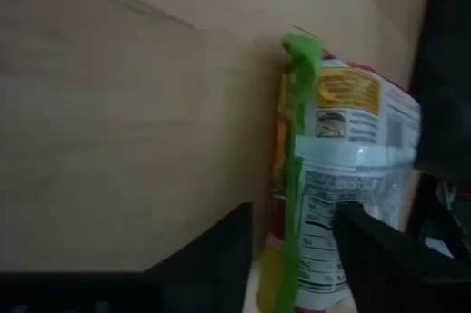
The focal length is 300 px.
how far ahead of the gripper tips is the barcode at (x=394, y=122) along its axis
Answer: Around 0.9 in to go.
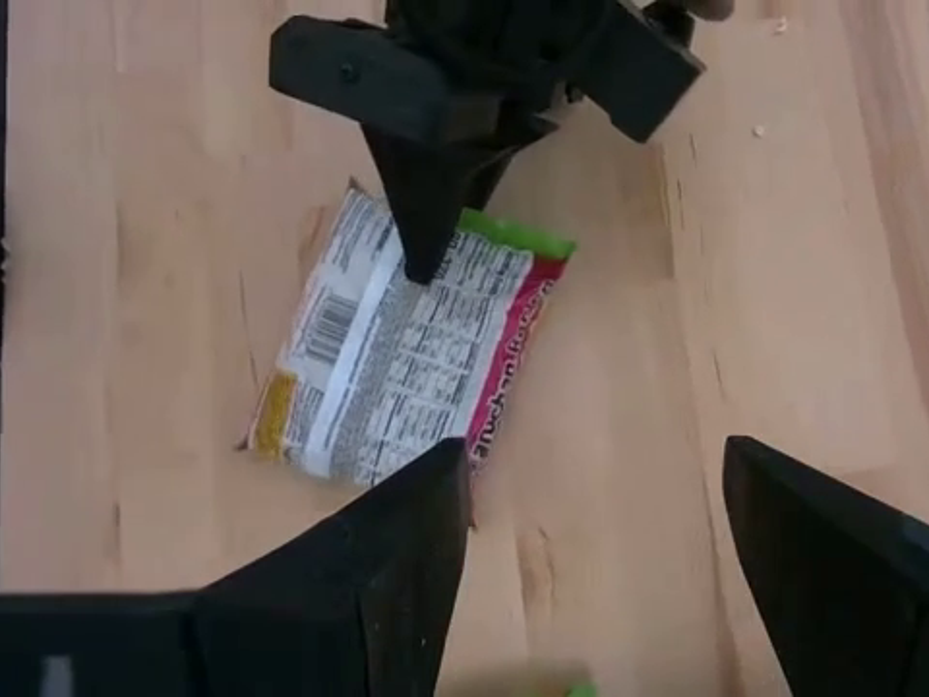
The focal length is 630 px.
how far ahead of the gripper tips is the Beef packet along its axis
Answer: Around 5.9 in to go.
